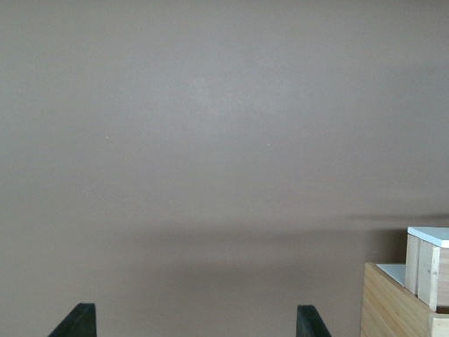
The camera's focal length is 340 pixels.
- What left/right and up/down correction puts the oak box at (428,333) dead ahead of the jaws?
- 0.259 meters right; 0.138 meters down
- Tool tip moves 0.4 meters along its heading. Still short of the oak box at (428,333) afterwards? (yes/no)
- no
